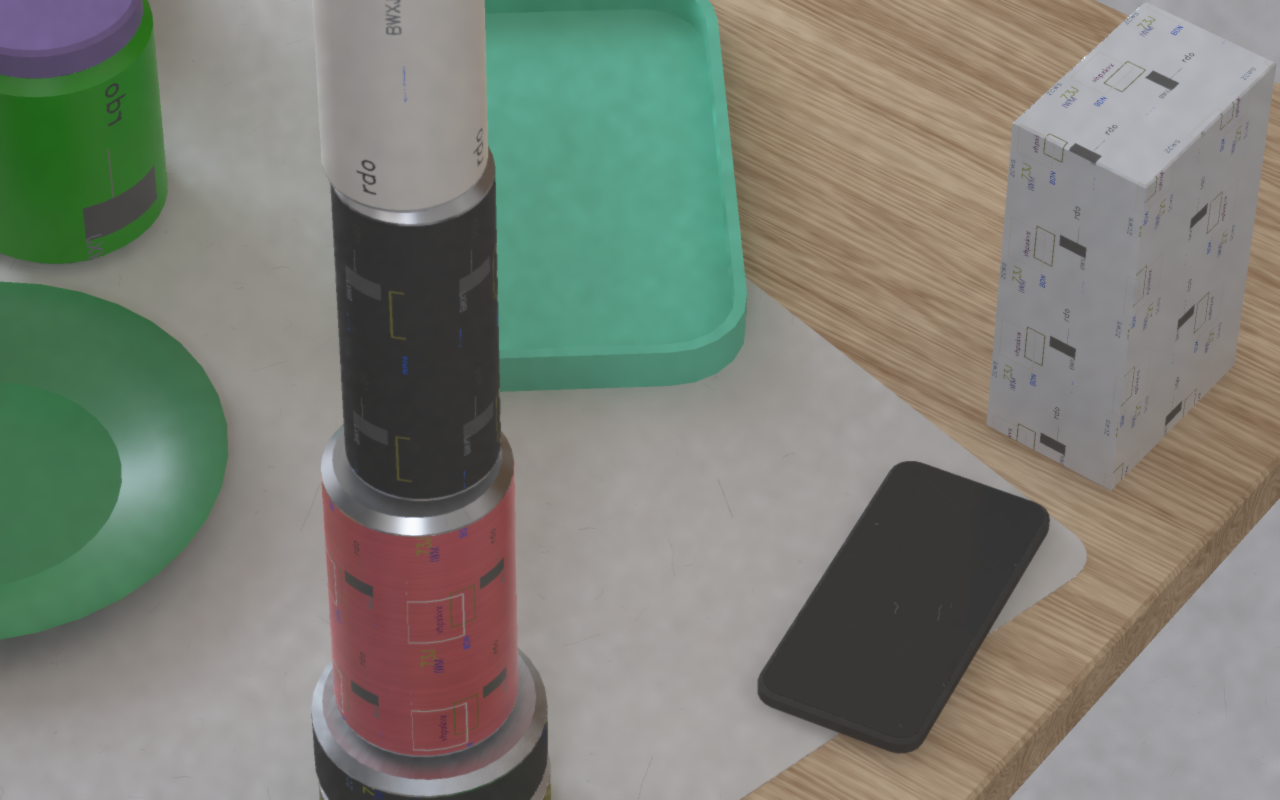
Prompt: Based on this photo, what's the distance between the box near (1127, 242) and the can near (421, 608) (centimeters)? No need to be exact. Say it as you would aloud.
Response: Thirty-three centimetres.

Prompt: Give me the depth of the can near (421, 608). Report lengths in centimeters. No need to be exact. Say it as you would aloud.
Response: One hundred fifty-three centimetres.

Prompt: Need depth of the tray near (612, 194) from the camera. Report lengths in centimeters. No need to be exact. Say it as you would aloud.
Response: One hundred ninety centimetres.

Prompt: What depth would a depth sensor at the camera report for point (1055, 264) (centimeters)? No need to be exact. Say it as you would aloud.
Response: One hundred seventy-three centimetres.

